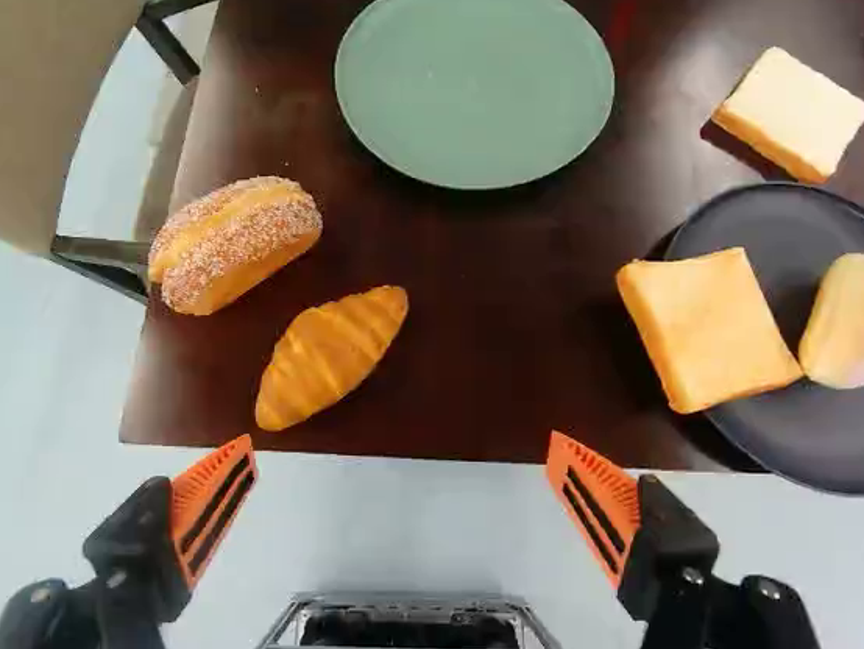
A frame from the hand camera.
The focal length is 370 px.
Prompt: how far is it the croissant to the dark plate at (779, 236)
Answer in a sentence.
Response: Between the croissant and the dark plate at (779, 236), the distance is 38.2 cm.

Prompt: how wide is the croissant, more than 3 cm? Reply YES or NO.
Response: YES.

Prompt: Guess the length of the croissant. Answer in a sentence.
Response: The longest side of the croissant is approximately 13.7 cm.

Prompt: Which of the sugared roll and the green plate at (473, 81) is at the greater distance from the camera? Answer in a sentence.
Response: Between the sugared roll and the green plate at (473, 81), the object deeper in the scene is the green plate.

Prompt: Taking depth into account, what's the distance between the green plate at (473, 81) and the table? Answer in a sentence.
Response: Going straight from the green plate at (473, 81) to the table covers 23.5 cm.

